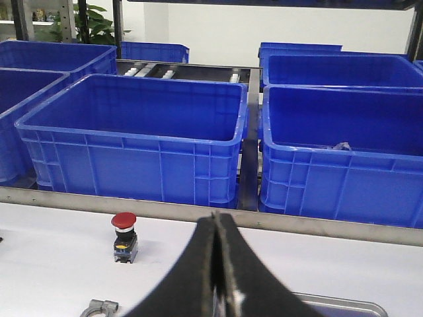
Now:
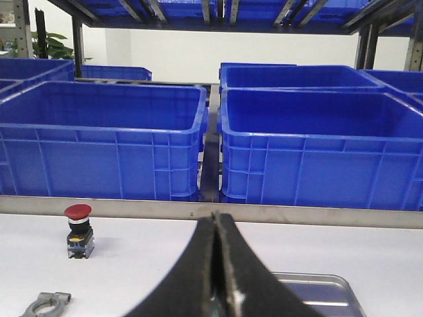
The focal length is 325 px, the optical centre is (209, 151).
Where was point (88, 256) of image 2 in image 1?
[132, 261]
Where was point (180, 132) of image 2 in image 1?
[221, 143]
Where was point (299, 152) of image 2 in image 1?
[343, 169]
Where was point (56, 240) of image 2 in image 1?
[103, 241]
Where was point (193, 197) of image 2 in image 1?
[232, 203]
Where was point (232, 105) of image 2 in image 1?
[274, 105]
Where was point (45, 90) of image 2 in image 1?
[90, 83]
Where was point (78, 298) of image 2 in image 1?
[125, 307]
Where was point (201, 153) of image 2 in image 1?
[240, 155]
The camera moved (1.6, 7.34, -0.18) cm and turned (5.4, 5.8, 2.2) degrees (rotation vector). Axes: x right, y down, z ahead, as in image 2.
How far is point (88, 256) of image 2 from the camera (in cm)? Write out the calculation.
Same point in image 1: (132, 261)
Lens distortion: small
Without the rotation = (132, 261) rotated by (-5.4, -5.8, -2.2) degrees = (98, 304)
Disparity in y = 304 − 256 = 48 px
Pixels from centre = 304 − 151 = 153 px
Depth = (focal length × move down − pixels from centre × move ahead) ÷ disparity = (325 × 7.34 − 153 × (-0.18)) ÷ 48 = (2385.5 − (-27.54)) ÷ 48 = 2413.04 ÷ 48 = 50.3 cm
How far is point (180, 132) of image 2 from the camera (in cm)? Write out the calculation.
Same point in image 1: (221, 143)
Lens distortion: small
Without the rotation = (221, 143) rotated by (-5.4, -5.8, -2.2) degrees = (188, 174)
Disparity in y = 174 − 132 = 42 px
Pixels from centre = 174 − 151 = 23 px
Depth = (focal length × move down − pixels from centre × move ahead) ÷ disparity = (325 × 7.34 − 23 × (-0.18)) ÷ 42 = (2385.5 − (-4.14)) ÷ 42 = 2389.64 ÷ 42 = 56.9 cm
